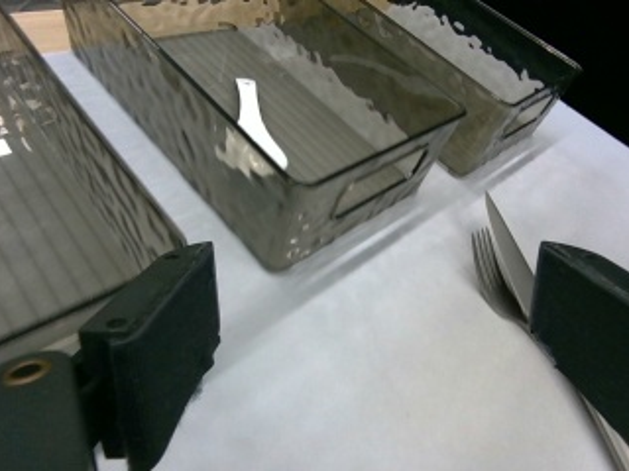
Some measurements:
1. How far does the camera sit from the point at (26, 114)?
283 millimetres
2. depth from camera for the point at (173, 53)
368 millimetres
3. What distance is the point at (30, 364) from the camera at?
64 millimetres
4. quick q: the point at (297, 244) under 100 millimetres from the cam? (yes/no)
No
